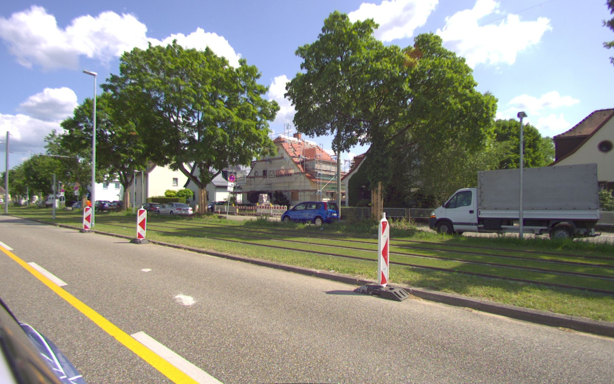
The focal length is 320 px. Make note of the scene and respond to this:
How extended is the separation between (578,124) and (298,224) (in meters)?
22.4

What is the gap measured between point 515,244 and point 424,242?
2.88 metres

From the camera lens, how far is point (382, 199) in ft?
54.2

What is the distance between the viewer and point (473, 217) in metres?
13.4

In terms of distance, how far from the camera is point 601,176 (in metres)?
10.9

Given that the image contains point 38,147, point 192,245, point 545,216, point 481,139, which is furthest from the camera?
point 38,147

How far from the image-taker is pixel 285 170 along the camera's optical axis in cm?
3859

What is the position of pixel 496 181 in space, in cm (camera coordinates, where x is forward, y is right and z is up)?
(1290, 786, 37)

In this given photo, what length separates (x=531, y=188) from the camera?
12117 mm

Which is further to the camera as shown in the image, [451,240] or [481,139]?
[481,139]

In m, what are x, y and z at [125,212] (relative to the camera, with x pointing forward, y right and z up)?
(37.62, -20.80, -2.52)

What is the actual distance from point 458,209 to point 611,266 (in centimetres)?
649

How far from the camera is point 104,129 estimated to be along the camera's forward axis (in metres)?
34.8

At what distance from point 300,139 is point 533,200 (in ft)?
89.7

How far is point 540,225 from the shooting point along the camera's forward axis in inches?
482

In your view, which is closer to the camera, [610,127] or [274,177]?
[610,127]

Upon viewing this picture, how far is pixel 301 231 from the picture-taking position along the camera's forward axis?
52.9 ft

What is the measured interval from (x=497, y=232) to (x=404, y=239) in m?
4.02

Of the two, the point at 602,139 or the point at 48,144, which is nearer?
the point at 602,139

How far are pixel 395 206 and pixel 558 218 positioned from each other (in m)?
13.1

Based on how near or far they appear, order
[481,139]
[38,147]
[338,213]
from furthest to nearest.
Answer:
[38,147]
[338,213]
[481,139]

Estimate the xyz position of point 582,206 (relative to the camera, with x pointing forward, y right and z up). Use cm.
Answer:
(1109, 973, -54)

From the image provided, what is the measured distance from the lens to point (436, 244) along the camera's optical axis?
1150 cm
